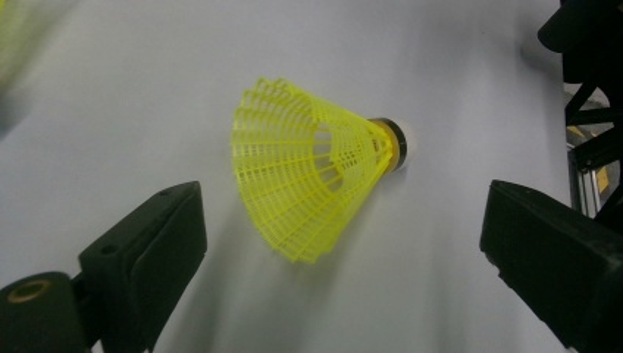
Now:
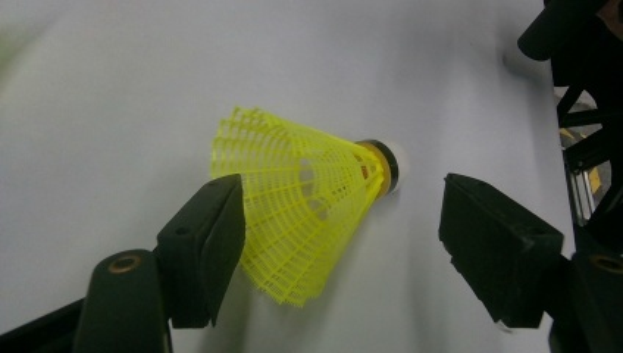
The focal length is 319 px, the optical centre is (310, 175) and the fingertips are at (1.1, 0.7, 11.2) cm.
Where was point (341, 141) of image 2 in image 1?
[357, 117]
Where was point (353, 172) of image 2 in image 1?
[366, 148]
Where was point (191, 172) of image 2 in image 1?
[212, 141]
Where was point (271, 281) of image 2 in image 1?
[284, 243]
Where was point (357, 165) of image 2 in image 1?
[370, 141]
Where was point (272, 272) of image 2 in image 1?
[286, 236]
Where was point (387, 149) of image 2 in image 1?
[397, 127]
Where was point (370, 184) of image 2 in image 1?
[380, 159]
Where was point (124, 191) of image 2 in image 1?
[149, 157]
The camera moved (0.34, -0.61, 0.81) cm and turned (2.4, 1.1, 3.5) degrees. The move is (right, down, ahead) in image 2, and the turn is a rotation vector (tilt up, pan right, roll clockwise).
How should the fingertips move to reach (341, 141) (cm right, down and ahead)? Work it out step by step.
In image 1: (357, 117)
Lens distortion: small
With the camera's turn undone = (357, 117) rotated by (-2.4, -1.1, -3.5) degrees = (347, 128)
Parallax in y = 128 − 141 = -13 px
Pixels from centre = 128 − 175 = -47 px
Depth = (focal length × move down − pixels from centre × move ahead) ÷ parallax = (319 × (-0.61) − (-47) × 0.81) ÷ (-13) = (-194.59 − (-38.07)) ÷ (-13) = -156.52 ÷ (-13) = 12.0 cm
Right of the camera = (x − centre x) × depth ÷ focal length = (341 − 310) × 12.0 ÷ 319 = 1.2 cm
Down from the camera = (y − centre y) × depth ÷ focal length = (141 − 175) × 12.0 ÷ 319 = -1.3 cm
Offset = (right, down, depth) − fingertips = (1.2, -1.3, 12.0) − (1.1, 0.7, 11.2) = (0.1, -2.0, 0.8) cm
Between the fingers? maybe
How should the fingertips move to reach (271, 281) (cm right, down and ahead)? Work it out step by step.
In image 1: (284, 243)
Lens distortion: small
With the camera's turn undone = (284, 243) rotated by (-2.4, -1.1, -3.5) degrees = (282, 259)
Parallax in y = 259 − 281 = -22 px
Pixels from centre = 259 − 175 = 84 px
Depth = (focal length × move down − pixels from centre × move ahead) ÷ parallax = (319 × (-0.61) − 84 × 0.81) ÷ (-22) = (-194.59 − 68.04) ÷ (-22) = -262.63 ÷ (-22) = 11.9 cm
Right of the camera = (x − centre x) × depth ÷ focal length = (271 − 310) × 11.9 ÷ 319 = -1.5 cm
Down from the camera = (y − centre y) × depth ÷ focal length = (281 − 175) × 11.9 ÷ 319 = 4.0 cm
Offset = (right, down, depth) − fingertips = (-1.5, 4.0, 11.9) − (1.1, 0.7, 11.2) = (-2.6, 3.3, 0.7) cm
Between the fingers? no
